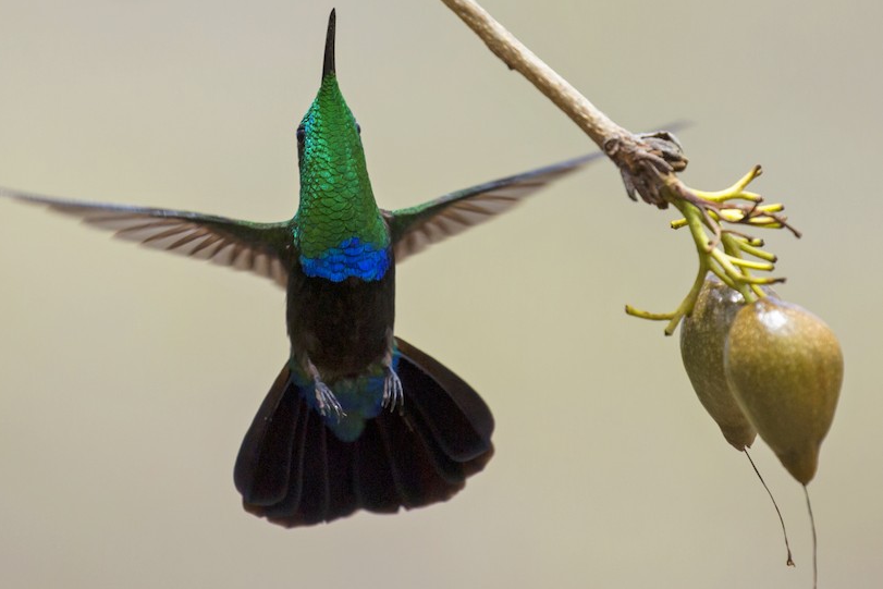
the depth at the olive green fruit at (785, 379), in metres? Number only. 0.284
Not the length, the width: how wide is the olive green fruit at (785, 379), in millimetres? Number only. 18
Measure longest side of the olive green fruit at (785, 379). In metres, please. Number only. 0.029
